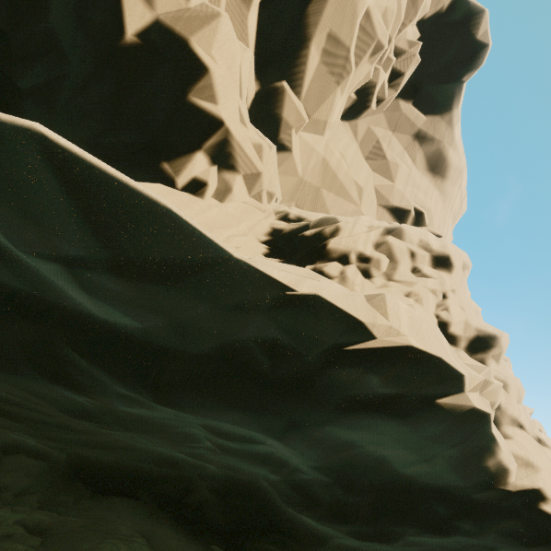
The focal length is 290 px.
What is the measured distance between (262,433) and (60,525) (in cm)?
736

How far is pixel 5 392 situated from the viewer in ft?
16.1

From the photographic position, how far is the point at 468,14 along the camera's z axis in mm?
18808

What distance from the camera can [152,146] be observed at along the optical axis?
808 cm

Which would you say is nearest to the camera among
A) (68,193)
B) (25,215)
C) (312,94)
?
(68,193)

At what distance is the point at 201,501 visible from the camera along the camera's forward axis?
9.32 m

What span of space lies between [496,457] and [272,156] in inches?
406

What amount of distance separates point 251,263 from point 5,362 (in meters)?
3.51

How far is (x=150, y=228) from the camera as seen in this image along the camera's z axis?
2248mm

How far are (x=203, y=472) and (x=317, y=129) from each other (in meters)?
15.7

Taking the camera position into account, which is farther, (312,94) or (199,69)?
(312,94)

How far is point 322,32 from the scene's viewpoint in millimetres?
12088

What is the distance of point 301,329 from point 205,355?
4.34ft

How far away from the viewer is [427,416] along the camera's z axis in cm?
399

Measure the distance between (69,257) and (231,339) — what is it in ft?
6.46

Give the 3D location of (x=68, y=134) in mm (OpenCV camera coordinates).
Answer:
(-6027, -4111, 8509)

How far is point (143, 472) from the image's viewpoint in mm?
10168

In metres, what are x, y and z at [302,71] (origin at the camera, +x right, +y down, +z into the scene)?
(1.14, -8.67, 12.70)

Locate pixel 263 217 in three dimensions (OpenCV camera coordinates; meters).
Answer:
(-0.45, -2.02, 10.42)

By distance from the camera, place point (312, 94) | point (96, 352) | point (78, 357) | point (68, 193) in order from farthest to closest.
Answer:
point (312, 94) > point (78, 357) > point (96, 352) > point (68, 193)

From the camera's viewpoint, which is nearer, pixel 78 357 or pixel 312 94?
pixel 78 357

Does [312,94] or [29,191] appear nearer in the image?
[29,191]

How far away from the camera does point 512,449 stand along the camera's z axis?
20.9 ft
